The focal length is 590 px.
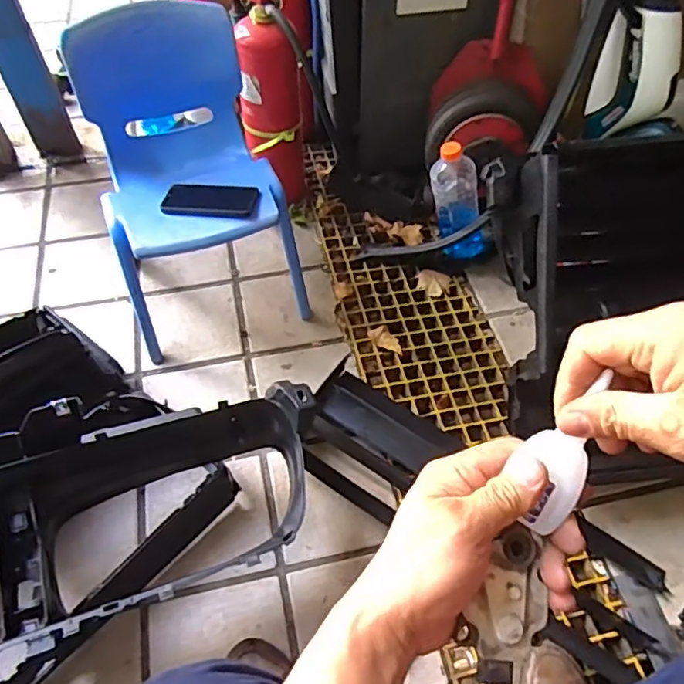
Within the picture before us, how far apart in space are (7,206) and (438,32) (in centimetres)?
111.2

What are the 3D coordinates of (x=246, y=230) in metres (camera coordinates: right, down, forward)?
(-0.167, -0.195, 1.025)

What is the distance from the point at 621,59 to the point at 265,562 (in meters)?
1.15

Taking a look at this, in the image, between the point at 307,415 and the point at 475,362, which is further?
the point at 475,362

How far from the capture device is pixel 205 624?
88.5 centimetres

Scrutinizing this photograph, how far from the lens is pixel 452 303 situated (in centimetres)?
128.8

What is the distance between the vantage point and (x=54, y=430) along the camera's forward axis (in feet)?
2.69

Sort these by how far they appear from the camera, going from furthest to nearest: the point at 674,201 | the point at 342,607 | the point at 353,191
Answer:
1. the point at 353,191
2. the point at 674,201
3. the point at 342,607

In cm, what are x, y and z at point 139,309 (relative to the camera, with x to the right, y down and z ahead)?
(-37.9, -6.1, 109.6)

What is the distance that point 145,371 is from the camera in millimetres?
1151

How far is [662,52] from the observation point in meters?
1.11

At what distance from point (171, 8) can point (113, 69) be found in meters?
0.14

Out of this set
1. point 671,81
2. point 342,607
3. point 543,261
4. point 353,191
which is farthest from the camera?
point 353,191

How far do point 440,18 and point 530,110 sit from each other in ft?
0.91

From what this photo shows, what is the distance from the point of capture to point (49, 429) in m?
0.82

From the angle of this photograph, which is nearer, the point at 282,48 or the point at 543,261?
the point at 543,261

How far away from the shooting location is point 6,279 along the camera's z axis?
131.2 cm

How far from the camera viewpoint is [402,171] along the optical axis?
1.46 m

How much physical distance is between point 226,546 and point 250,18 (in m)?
0.99

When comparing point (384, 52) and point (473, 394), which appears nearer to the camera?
point (473, 394)

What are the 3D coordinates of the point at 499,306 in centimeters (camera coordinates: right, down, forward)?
(34.2, -7.8, 127.8)

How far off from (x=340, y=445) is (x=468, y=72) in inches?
34.40

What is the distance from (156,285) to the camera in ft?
4.29
